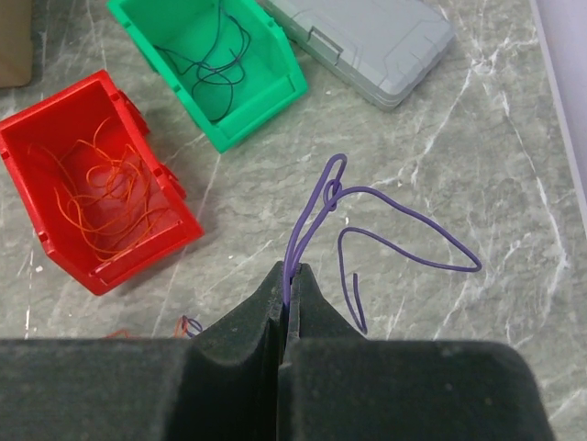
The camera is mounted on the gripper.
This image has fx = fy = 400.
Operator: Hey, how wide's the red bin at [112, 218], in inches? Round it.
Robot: About 5 in.
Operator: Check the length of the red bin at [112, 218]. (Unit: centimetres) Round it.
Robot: About 18 cm.
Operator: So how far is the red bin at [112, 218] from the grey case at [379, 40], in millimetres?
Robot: About 343 mm.
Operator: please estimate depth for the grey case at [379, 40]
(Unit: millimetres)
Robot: About 424 mm.
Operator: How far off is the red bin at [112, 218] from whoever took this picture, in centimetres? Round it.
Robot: About 42 cm.
